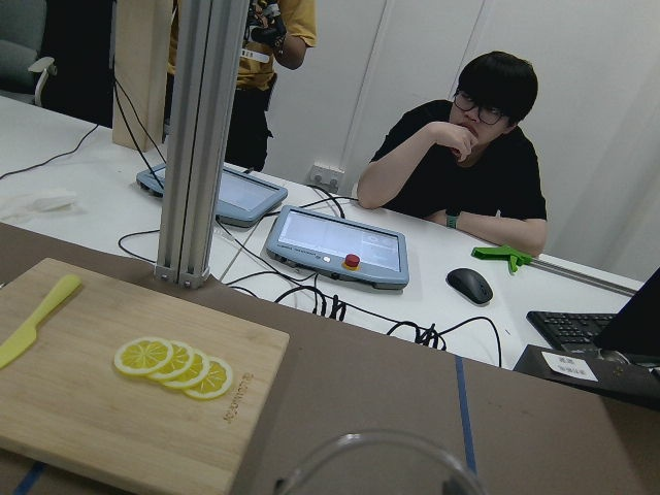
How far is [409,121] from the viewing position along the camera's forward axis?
4.461 feet

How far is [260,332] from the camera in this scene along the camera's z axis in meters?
0.59

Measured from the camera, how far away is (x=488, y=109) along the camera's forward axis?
3.905 ft

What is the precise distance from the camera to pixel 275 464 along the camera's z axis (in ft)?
1.51

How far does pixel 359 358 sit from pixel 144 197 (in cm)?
66.7

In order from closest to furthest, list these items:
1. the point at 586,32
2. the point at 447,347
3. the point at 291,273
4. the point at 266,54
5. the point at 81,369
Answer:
the point at 81,369 → the point at 447,347 → the point at 291,273 → the point at 266,54 → the point at 586,32

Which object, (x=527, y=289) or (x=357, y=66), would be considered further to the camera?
(x=357, y=66)

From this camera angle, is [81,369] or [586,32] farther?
[586,32]

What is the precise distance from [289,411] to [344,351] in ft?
0.43

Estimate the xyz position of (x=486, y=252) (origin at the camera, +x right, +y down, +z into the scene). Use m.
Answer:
(0.389, 0.016, 1.198)

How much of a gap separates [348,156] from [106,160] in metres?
1.52

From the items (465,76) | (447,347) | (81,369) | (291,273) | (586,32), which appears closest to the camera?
(81,369)

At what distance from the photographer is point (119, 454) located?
0.41m

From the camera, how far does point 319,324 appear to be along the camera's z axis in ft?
2.15

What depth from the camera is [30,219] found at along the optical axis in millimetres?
871

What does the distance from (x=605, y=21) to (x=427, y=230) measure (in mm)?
1593

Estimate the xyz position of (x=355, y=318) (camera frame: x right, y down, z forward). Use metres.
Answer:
(0.043, 0.129, 0.850)

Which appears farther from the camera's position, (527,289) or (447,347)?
(527,289)

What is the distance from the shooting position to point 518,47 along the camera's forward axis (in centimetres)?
219.4

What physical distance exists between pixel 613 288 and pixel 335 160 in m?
1.59

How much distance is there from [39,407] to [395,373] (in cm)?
39.1

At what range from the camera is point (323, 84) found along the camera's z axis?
92.94 inches

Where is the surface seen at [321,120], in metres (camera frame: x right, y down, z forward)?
(-0.051, -0.645, 2.445)
